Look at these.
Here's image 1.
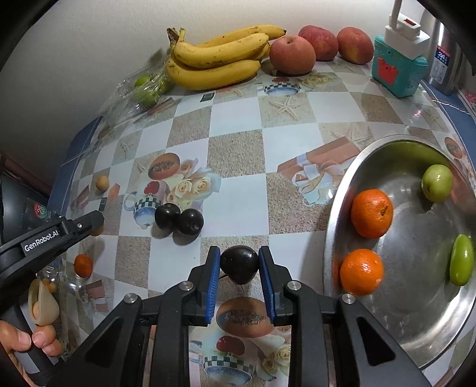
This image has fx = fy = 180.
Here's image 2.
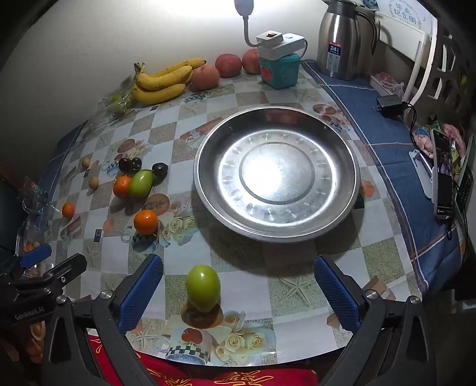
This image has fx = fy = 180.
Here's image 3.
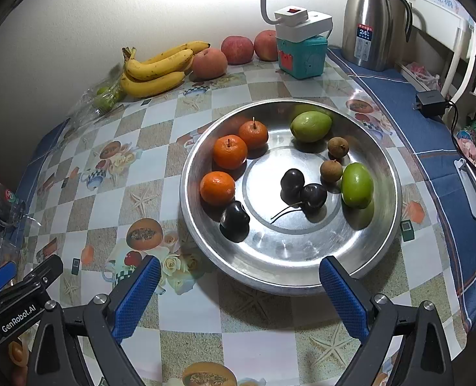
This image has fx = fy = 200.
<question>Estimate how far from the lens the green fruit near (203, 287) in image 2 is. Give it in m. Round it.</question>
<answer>0.17 m</answer>
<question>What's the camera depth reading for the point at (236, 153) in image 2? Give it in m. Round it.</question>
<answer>0.29 m</answer>
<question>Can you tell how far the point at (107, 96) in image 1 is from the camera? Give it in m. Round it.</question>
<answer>0.37 m</answer>
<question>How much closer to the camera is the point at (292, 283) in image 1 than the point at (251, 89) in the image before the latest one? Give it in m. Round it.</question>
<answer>0.30 m</answer>
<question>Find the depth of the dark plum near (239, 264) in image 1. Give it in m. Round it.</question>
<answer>0.11 m</answer>
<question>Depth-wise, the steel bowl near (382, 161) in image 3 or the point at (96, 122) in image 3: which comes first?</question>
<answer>The steel bowl near (382, 161) in image 3</answer>
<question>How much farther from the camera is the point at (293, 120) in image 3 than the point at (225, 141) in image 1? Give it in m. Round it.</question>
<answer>0.04 m</answer>
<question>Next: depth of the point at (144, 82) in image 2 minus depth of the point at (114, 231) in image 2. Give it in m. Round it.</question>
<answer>0.11 m</answer>
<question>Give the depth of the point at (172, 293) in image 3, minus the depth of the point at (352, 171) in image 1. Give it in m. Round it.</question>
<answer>0.05 m</answer>
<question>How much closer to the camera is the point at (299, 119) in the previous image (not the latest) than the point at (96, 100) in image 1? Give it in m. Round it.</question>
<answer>0.09 m</answer>
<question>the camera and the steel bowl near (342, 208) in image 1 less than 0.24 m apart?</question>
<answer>Yep</answer>
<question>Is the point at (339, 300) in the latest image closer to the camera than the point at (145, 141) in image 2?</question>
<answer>Yep</answer>
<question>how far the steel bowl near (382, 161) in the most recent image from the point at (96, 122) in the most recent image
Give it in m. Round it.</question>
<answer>0.57 m</answer>
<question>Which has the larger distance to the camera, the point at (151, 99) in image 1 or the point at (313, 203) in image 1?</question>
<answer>The point at (151, 99) in image 1</answer>
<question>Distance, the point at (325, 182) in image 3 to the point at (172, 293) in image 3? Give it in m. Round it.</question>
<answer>0.21 m</answer>
